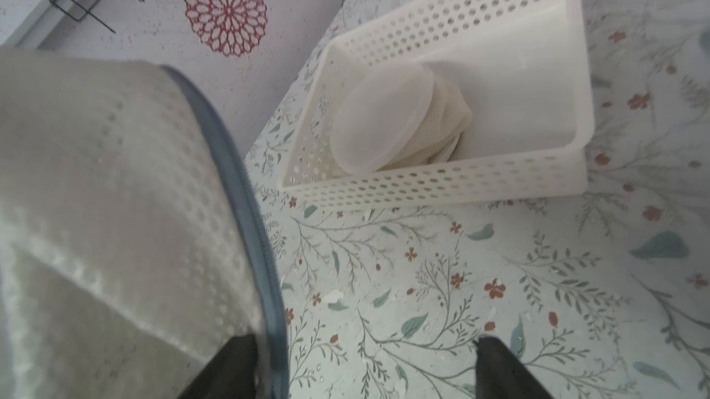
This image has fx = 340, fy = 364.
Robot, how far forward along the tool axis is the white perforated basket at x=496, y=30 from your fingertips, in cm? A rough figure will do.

41 centimetres

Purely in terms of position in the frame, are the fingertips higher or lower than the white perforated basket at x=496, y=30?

Lower

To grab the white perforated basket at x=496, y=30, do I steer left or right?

Right

